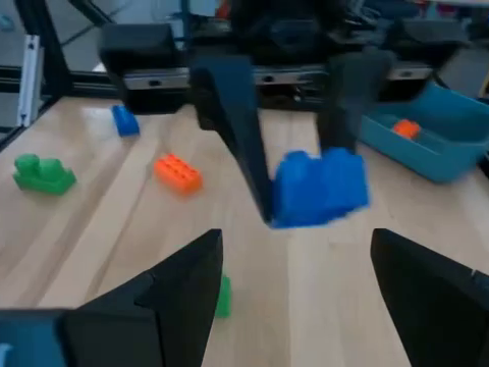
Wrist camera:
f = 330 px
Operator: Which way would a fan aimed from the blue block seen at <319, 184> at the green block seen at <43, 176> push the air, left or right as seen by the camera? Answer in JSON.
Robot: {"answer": "left"}
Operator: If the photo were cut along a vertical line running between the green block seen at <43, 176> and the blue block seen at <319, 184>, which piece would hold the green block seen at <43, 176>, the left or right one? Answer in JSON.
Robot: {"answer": "left"}
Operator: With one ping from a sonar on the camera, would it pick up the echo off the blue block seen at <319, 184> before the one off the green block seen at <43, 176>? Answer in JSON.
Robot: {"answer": "yes"}
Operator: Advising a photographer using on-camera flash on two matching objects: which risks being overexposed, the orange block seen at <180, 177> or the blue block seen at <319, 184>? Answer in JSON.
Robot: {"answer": "the blue block"}
